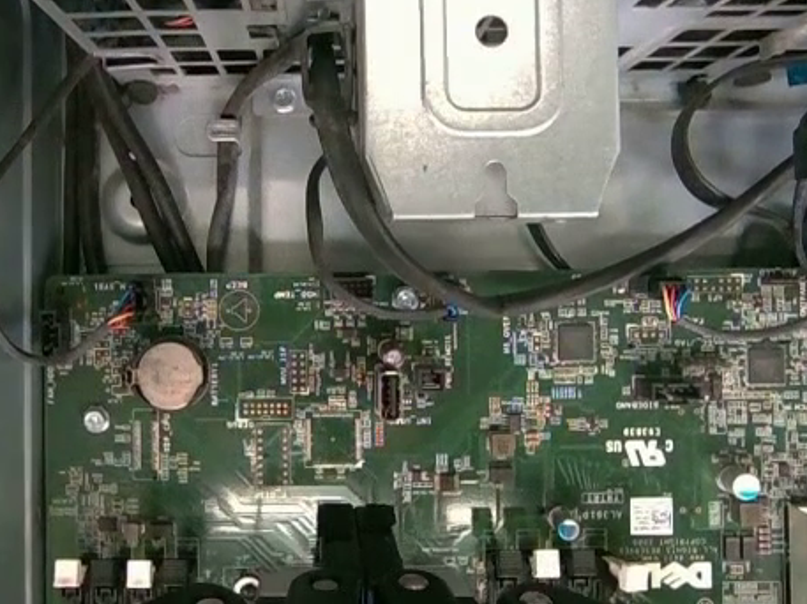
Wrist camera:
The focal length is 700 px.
The metal drive cage at (490,6) doesn't move, so does the coin battery at (175,377) have to travel farther from the camera or closer to the camera to get to it? -> Closer.
Someone wants to drag the metal drive cage at (490,6) to the coin battery at (175,377). Do they drag it right or left in the picture? -> Left.
On the screen, to get to the coin battery at (175,377), which vertical direction does the metal drive cage at (490,6) need to take? -> Down.
Quick one: the coin battery at (175,377) narrower than 0.05m? (yes/no) -> Yes.
